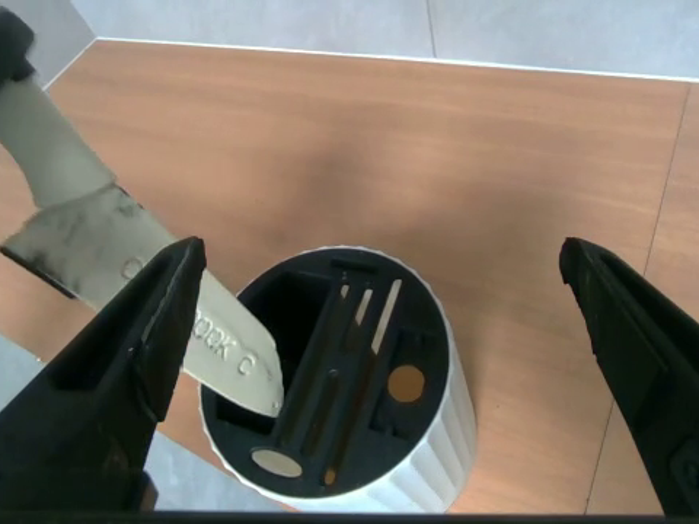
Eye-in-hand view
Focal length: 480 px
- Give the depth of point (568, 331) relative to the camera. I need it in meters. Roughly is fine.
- 0.43 meters
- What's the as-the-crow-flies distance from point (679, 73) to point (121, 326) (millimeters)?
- 652 millimeters
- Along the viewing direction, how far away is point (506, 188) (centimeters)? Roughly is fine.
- 53 centimeters
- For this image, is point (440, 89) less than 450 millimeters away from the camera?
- nope
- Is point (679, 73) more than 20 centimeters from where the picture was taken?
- yep
